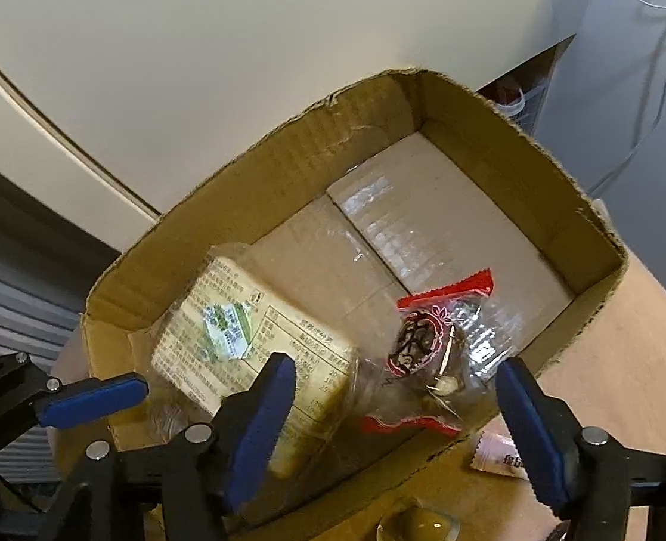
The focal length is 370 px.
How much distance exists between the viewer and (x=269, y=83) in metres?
0.242

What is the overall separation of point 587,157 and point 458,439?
698 millimetres

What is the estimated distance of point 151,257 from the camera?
0.663ft

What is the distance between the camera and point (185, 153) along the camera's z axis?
0.804 ft

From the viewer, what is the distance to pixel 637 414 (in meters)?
0.145

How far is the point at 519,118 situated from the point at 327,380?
0.643m

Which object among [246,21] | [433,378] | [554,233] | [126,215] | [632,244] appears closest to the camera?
[433,378]

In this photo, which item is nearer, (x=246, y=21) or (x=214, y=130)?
(x=246, y=21)

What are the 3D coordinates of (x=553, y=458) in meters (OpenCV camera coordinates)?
(0.045, 0.041, 0.060)

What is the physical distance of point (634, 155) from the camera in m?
0.454

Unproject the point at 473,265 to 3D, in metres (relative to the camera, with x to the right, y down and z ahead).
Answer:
(0.079, -0.003, 0.197)

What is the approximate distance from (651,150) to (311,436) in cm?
64.8

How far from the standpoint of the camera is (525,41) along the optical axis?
364 mm

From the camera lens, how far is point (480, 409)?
0.136 meters

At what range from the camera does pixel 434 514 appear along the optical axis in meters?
0.156

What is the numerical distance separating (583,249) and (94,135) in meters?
0.288

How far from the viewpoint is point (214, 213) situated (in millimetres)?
207

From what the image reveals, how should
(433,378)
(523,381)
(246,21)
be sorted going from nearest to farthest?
(523,381), (433,378), (246,21)

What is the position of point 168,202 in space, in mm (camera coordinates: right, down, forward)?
(-132, -52, 268)

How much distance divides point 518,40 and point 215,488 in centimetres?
51.2

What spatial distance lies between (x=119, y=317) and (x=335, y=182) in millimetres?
169

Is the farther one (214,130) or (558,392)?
(214,130)

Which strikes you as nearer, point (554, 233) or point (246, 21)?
point (554, 233)
